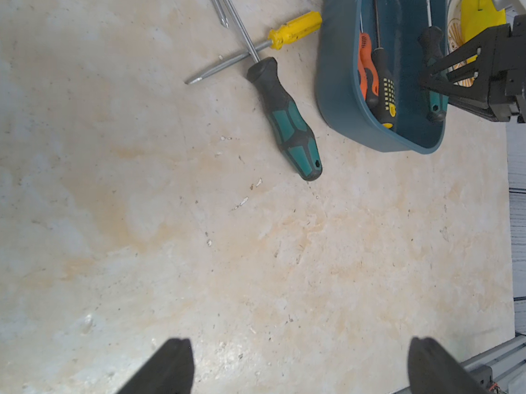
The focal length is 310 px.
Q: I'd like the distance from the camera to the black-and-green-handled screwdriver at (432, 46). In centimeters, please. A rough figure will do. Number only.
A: 33
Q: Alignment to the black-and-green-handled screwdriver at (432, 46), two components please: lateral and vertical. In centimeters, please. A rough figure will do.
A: right by 15; up by 5
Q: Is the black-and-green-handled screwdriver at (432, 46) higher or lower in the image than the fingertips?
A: higher
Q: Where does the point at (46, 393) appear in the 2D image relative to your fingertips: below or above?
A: below
